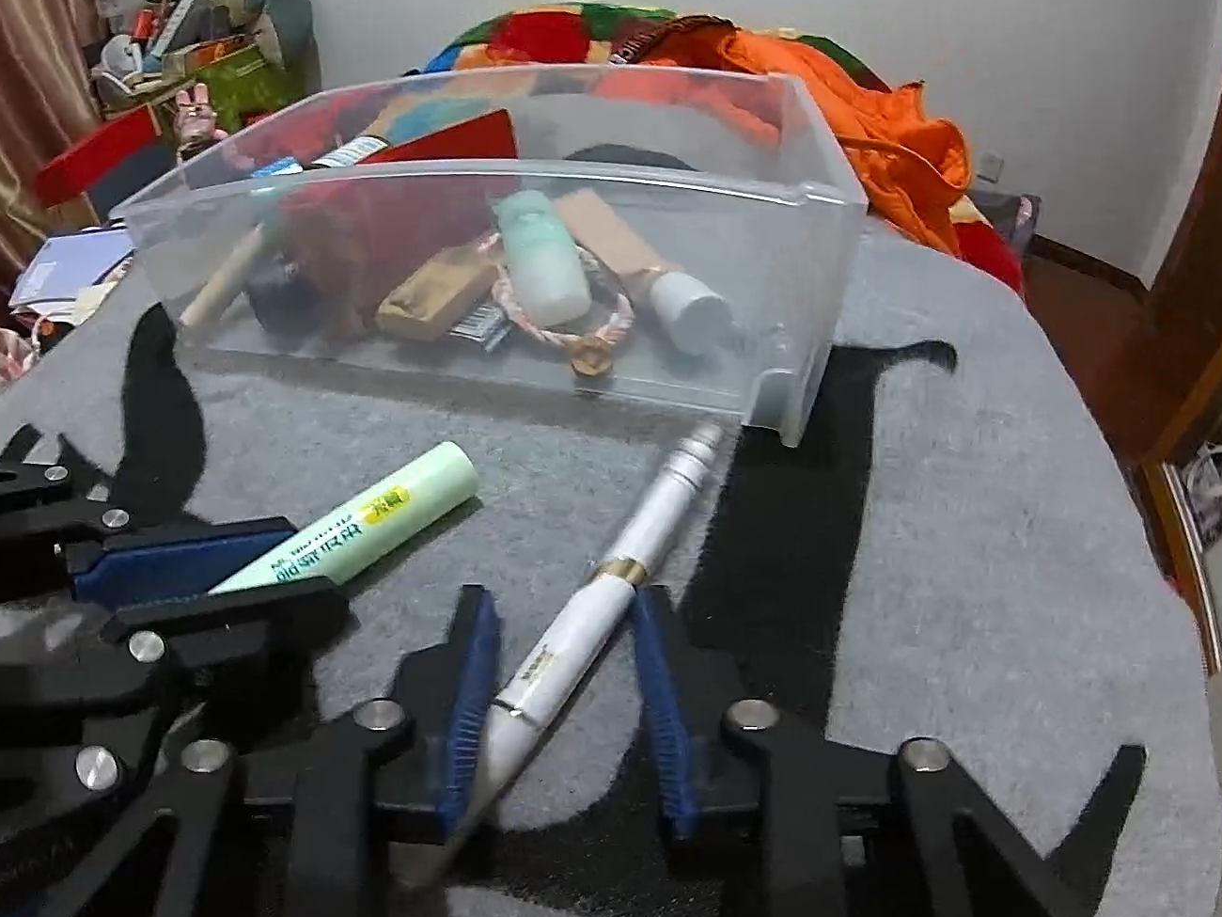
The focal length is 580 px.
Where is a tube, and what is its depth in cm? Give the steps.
Location: (372, 519)
Edge pixels: (332, 510), (369, 568)
Span in pixels = sqrt((369 - 332)**2 + (568 - 510)**2) = 69 px
Real span ~ 1.6 cm
Depth = focal length * real span / span in pixels = 580 * 1.6 / 69 = 13.4 cm
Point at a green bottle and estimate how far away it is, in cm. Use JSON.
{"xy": [540, 261], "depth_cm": 13.8}
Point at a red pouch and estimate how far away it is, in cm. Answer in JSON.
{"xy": [352, 234], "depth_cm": 14.7}
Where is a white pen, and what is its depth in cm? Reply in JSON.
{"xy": [617, 580], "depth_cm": 12.3}
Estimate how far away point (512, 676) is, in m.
0.116
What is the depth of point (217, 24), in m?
1.162
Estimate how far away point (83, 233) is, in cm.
68.7
